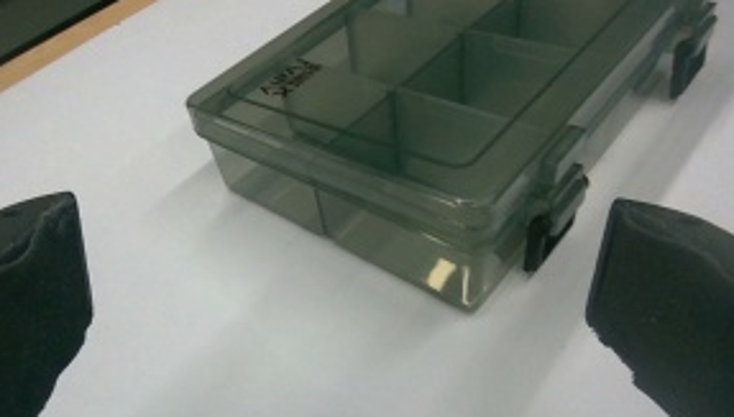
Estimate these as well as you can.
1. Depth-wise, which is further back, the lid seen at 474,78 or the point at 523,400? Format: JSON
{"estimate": "lid seen at 474,78"}
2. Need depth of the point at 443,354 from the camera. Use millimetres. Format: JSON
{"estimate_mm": 176}
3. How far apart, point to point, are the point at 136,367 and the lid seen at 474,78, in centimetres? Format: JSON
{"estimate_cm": 17.8}
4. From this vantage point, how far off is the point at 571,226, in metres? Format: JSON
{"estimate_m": 0.206}
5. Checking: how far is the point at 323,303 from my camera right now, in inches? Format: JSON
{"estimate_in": 7.7}
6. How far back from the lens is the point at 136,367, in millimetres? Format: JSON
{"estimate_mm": 182}
